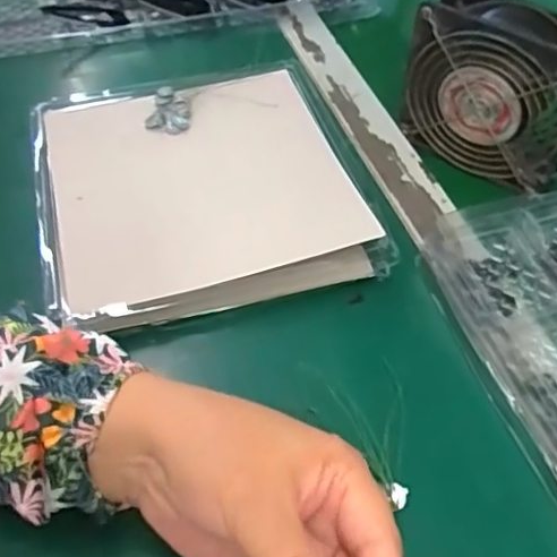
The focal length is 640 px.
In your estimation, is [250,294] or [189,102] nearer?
[250,294]

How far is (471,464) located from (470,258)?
125 mm

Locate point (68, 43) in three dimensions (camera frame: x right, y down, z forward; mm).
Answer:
(-183, -205, 544)

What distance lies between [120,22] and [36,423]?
42.8cm

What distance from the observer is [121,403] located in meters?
0.263

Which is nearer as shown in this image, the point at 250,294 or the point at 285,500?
the point at 285,500

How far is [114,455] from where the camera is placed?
262 millimetres

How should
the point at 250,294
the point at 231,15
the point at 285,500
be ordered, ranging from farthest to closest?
the point at 231,15 → the point at 250,294 → the point at 285,500

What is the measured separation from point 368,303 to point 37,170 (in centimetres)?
23.3

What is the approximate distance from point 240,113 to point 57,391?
27.1 centimetres

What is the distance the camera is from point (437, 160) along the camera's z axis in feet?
1.644

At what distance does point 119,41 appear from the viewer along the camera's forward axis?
0.560m

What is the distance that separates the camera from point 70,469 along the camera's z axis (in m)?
0.256

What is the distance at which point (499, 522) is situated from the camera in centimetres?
32.8

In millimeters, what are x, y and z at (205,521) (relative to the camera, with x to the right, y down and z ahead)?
(-26, 86, 237)

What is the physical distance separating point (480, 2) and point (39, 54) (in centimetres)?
36.5

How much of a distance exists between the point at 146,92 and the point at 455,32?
23.2 cm

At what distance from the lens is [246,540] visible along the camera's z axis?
21.8cm

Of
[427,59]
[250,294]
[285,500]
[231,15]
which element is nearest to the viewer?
[285,500]

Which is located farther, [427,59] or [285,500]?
[427,59]

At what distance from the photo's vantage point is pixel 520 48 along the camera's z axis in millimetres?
400

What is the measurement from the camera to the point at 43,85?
0.545 meters

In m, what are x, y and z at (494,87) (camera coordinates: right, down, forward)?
(0.145, -0.129, 0.427)
